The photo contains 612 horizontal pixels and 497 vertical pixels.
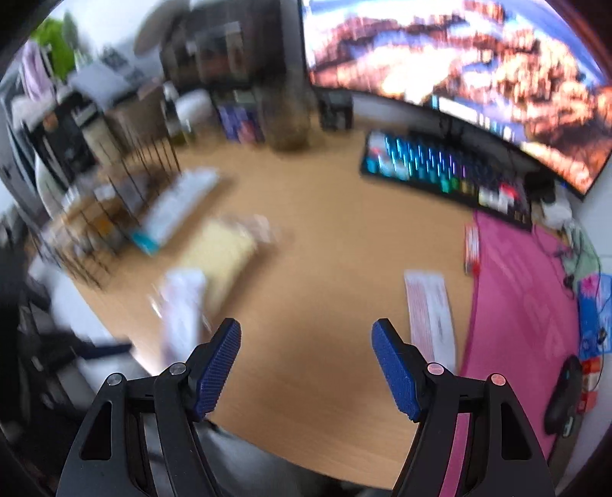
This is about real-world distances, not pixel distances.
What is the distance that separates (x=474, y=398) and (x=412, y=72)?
360mm

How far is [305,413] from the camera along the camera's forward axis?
180 millimetres

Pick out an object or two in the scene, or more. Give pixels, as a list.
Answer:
- mouse (565,398)
- wire basket (107,206)

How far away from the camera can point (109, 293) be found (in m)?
0.25

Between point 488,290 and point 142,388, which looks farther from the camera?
point 488,290

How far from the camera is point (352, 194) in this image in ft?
1.03

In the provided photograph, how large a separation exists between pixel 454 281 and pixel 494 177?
0.22 metres

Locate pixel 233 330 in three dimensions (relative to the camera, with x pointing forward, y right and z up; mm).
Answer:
(112, -36, -37)

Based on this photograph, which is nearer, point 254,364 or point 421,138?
point 254,364

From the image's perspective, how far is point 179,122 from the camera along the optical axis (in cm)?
35.1

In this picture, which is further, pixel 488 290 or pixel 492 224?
pixel 492 224

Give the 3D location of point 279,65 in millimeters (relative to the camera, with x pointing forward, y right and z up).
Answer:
(391, -57, 425)

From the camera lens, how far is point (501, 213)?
0.26 m

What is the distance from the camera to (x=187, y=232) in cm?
29.7

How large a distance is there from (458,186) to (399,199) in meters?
0.10

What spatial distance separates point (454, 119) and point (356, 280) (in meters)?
0.28

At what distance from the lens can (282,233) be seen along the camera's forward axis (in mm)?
285

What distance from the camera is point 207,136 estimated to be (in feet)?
1.25
